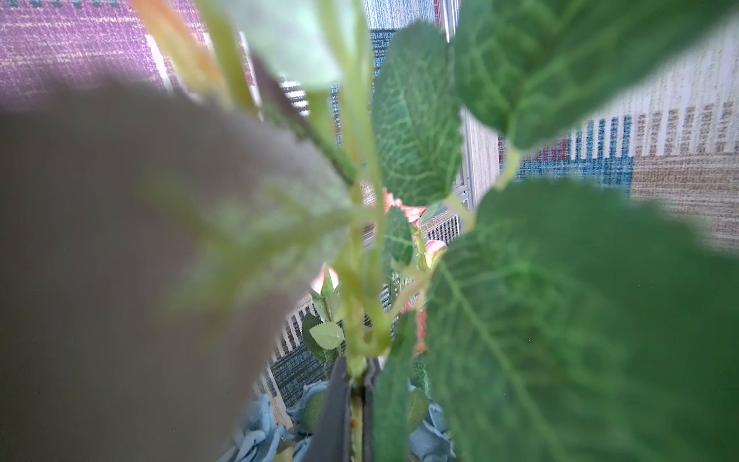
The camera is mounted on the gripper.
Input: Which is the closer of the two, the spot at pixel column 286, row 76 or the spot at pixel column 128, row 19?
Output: the spot at pixel column 286, row 76
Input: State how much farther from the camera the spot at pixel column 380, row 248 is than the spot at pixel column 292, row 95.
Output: about 25 mm
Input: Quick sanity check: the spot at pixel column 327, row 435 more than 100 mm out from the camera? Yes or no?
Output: no
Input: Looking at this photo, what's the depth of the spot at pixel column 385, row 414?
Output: about 67 mm
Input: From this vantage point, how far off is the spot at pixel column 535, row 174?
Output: about 530 mm
